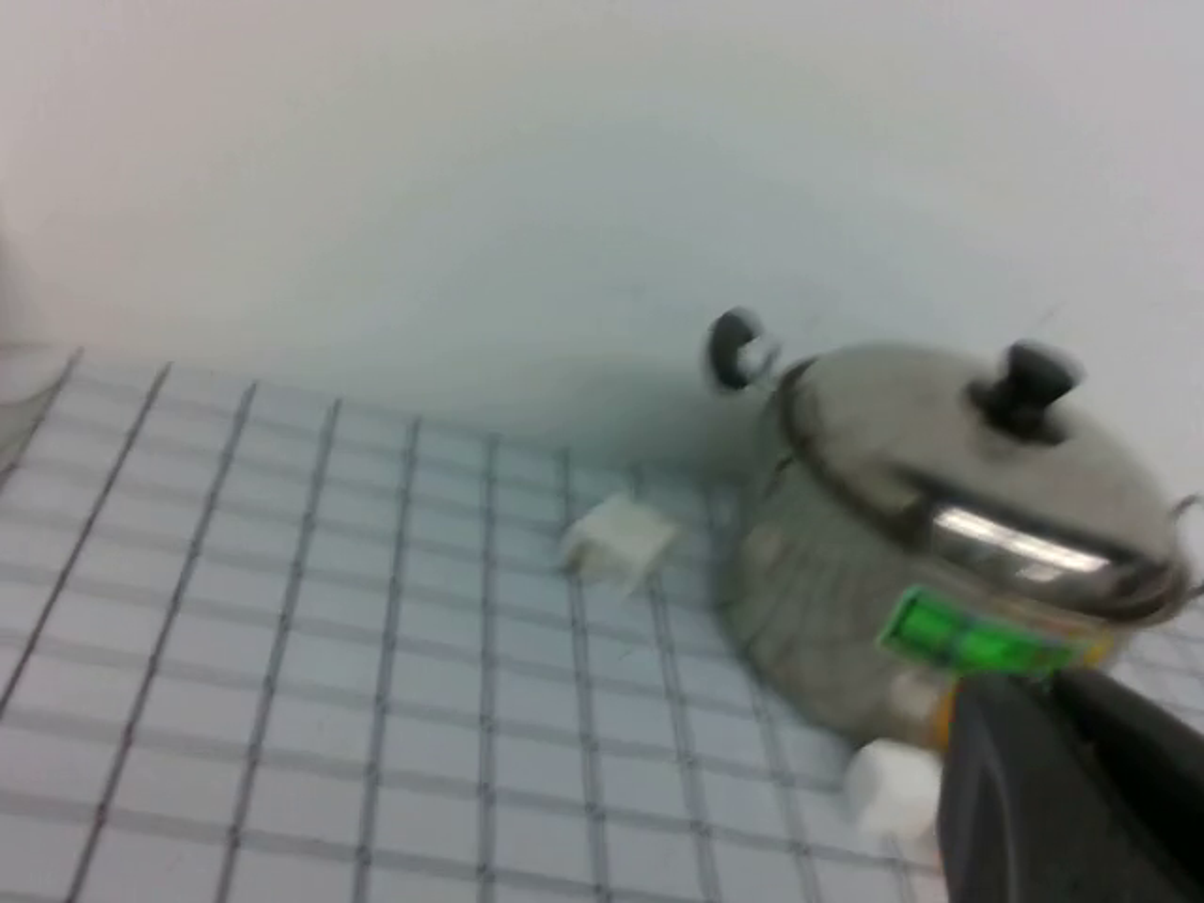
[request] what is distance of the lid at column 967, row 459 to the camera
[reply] Around 52.2cm.
